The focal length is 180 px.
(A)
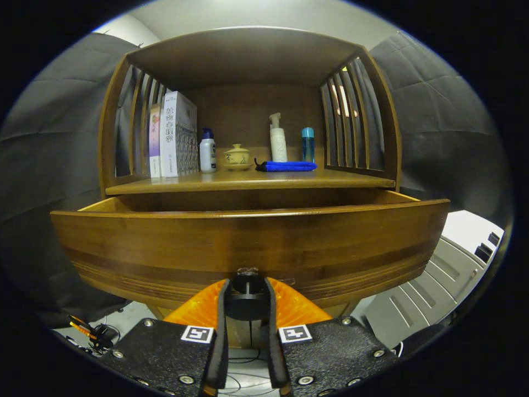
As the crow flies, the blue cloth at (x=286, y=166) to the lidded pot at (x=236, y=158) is 5 inches.
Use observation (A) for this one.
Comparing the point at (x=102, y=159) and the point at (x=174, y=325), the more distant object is the point at (x=102, y=159).
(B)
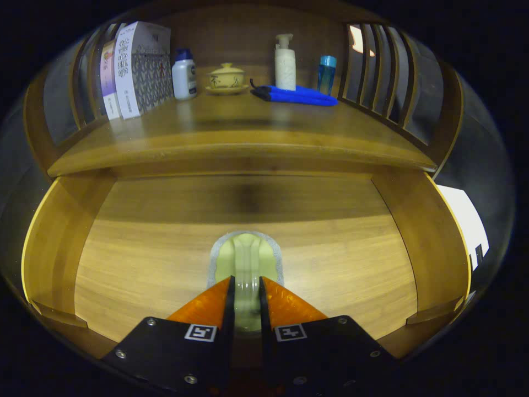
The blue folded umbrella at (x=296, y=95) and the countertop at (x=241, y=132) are 7 inches apart.
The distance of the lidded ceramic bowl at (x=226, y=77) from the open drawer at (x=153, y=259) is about 14 inches.
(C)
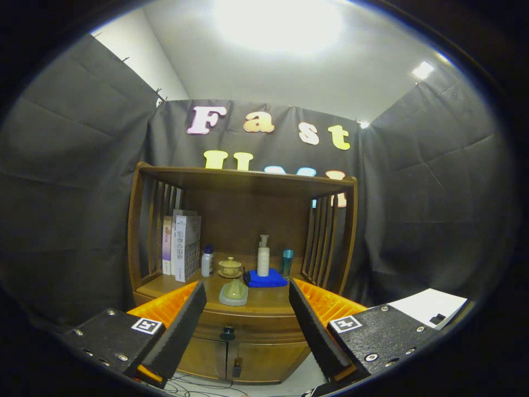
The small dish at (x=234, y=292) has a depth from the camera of 16 inches.
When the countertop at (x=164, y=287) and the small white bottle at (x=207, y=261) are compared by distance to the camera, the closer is the countertop.
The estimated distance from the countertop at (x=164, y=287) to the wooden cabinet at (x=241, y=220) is 16 inches.
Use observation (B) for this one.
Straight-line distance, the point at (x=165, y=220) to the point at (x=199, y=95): 11 inches.
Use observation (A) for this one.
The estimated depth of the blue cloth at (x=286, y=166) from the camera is 17 inches.
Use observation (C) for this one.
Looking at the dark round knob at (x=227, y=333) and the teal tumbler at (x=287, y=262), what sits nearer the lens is the dark round knob.
